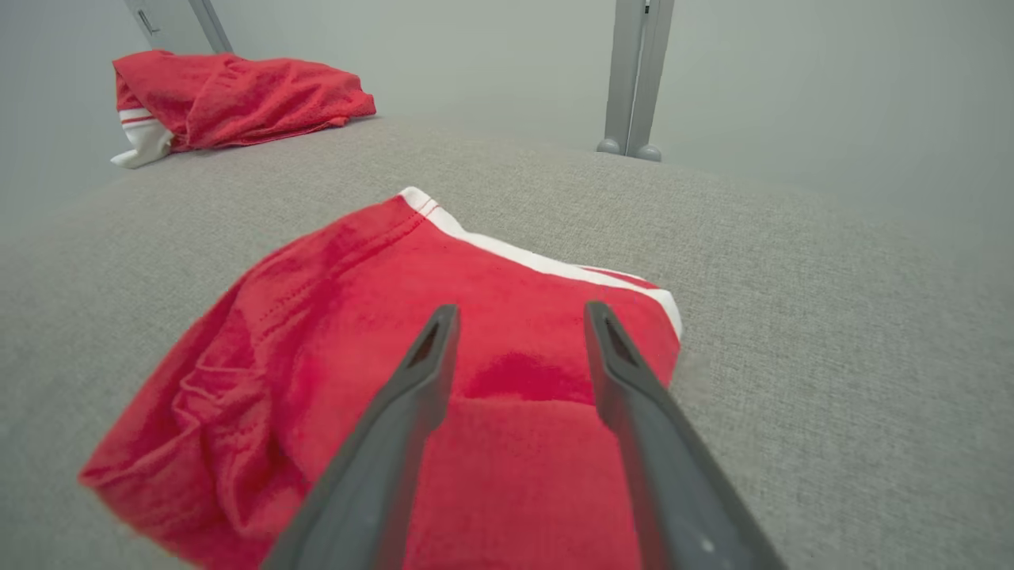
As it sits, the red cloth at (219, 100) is 8.2 cm tall.
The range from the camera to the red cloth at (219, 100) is 37.8 cm.
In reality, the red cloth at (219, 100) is 8.5 cm wide.
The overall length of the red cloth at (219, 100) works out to 25.2 cm.
